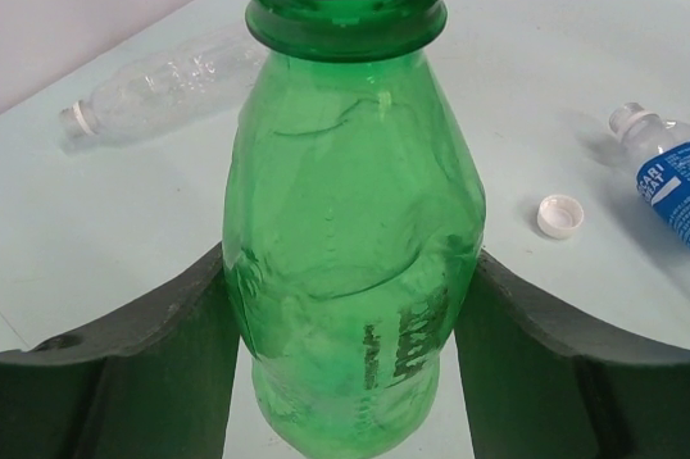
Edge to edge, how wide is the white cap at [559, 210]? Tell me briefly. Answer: Maybe 3.3 cm.
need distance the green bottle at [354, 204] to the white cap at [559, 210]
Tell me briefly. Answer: Close to 32.8 cm.
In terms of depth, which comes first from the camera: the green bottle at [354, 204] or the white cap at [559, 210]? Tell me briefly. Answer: Should be the green bottle.
